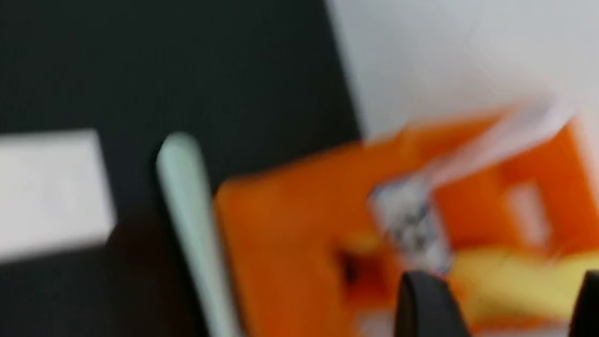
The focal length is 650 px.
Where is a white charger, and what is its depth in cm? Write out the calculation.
Position in the image: (32, 197)
Edges: (17, 136), (40, 253)
Span in pixels = sqrt((40 - 17)^2 + (253 - 136)^2) = 119 px
Real span: about 5.1 cm
Depth = focal length * real span / span in pixels = 650 * 5.1 / 119 = 27.9 cm
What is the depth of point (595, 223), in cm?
32.4
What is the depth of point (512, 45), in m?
0.350
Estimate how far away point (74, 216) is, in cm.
27.8
